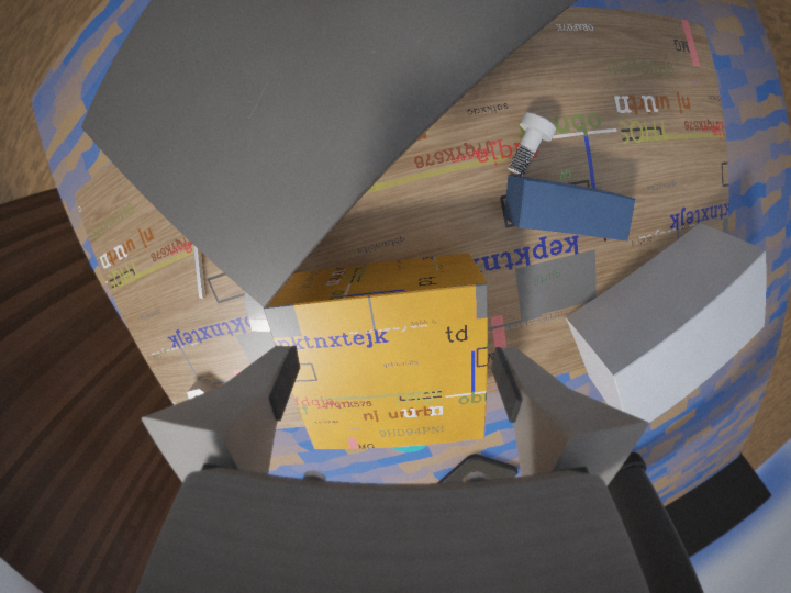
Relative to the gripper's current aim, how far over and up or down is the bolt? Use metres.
0.084 metres right, then 0.083 metres up

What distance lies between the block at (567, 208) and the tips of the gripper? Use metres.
Approx. 0.141 metres

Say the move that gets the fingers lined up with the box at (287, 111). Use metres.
0.046 metres left, then 0.093 metres up

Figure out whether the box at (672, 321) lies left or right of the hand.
Right

